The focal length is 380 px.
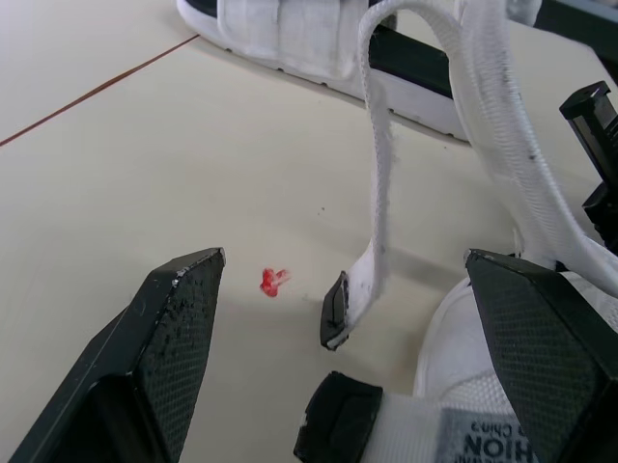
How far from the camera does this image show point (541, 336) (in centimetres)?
6.9

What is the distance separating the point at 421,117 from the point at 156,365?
0.784 feet

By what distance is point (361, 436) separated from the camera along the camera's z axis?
10.2 cm

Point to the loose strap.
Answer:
(377, 175)

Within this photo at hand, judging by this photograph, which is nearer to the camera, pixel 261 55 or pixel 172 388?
pixel 172 388

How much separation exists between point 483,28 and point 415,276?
104 mm

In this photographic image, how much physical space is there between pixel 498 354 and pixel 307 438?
0.055 metres

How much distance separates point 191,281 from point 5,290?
0.265ft

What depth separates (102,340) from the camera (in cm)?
6.1

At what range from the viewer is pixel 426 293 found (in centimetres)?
15.4

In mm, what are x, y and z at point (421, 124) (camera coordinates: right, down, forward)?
(77, -73, 260)

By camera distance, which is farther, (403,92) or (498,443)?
(403,92)

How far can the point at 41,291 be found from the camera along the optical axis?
0.389ft

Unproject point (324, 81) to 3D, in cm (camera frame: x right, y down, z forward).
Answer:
(1.1, -10.4, 26.3)

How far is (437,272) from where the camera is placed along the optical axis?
16.3 cm

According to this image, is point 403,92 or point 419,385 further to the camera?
point 403,92

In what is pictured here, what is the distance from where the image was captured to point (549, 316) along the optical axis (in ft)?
0.219

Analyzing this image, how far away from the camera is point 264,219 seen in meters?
0.165
